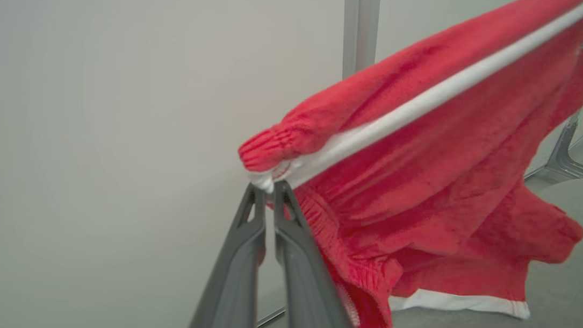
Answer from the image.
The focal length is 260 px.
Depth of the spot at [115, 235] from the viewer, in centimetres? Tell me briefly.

Roughly 31.7 cm from the viewpoint.

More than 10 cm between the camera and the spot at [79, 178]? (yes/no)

yes

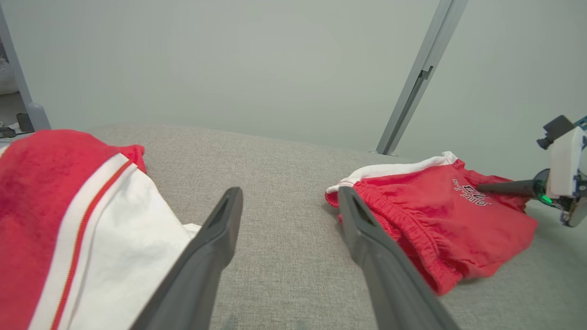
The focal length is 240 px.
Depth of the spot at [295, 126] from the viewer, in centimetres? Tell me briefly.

Roughly 68.1 cm from the viewpoint.

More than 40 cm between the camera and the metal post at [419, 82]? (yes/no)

yes

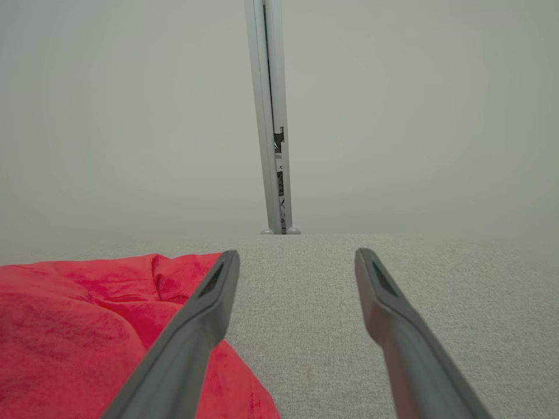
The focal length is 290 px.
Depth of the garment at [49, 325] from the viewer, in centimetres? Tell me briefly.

Roughly 21.2 cm from the viewpoint.

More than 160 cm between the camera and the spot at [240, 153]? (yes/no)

no

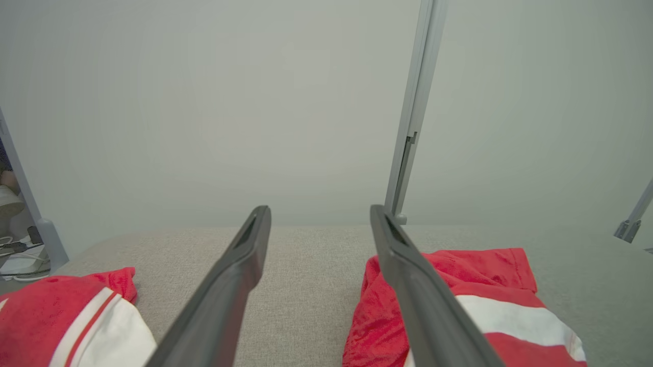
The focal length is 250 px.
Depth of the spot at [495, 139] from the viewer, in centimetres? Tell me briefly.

Roughly 72.5 cm from the viewpoint.

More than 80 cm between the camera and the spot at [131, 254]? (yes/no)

no

